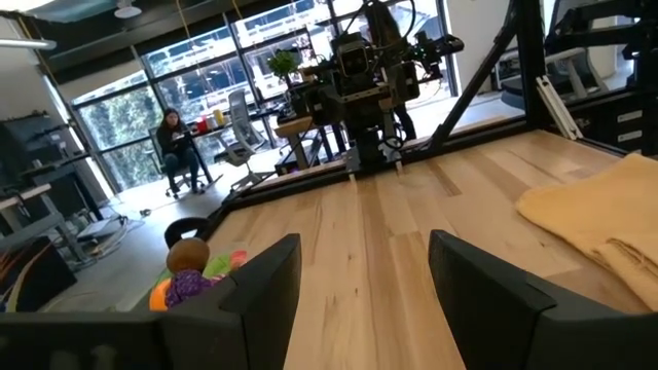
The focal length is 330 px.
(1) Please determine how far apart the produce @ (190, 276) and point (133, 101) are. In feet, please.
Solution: Straight line: 15.6 ft.
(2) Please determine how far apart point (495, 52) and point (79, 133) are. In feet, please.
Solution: Straight line: 16.6 ft.
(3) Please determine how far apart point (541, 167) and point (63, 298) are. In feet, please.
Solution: Straight line: 11.8 ft.
